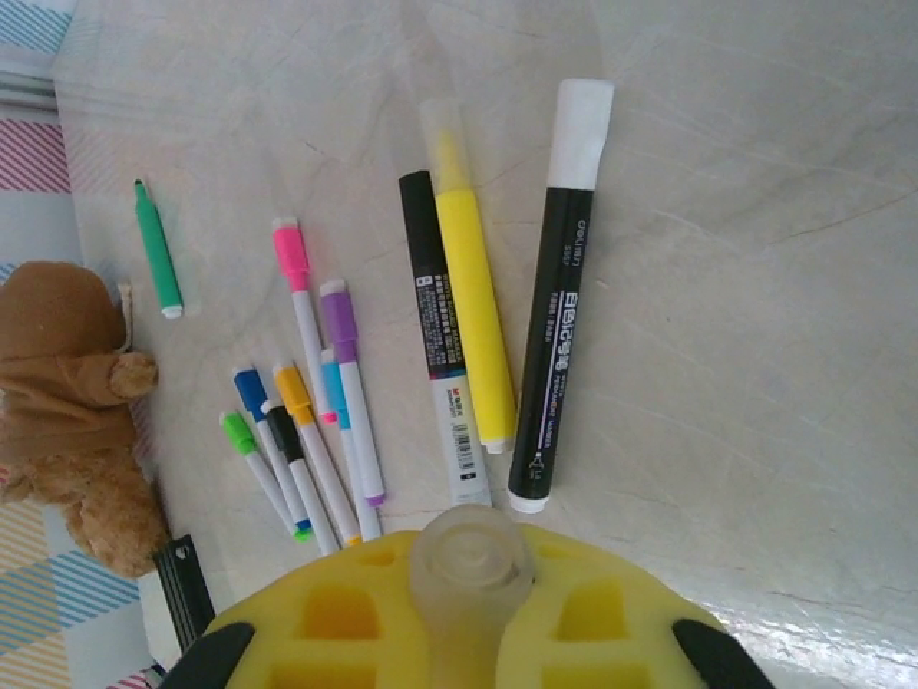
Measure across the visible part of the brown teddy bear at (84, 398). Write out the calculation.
Actual span ≈ 27.5 cm
Edges: (84, 269), (84, 550)
Span in pixels = 550 - 269 = 281 px
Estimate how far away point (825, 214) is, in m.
0.137
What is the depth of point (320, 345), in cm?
30.3
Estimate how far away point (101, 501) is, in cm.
50.9
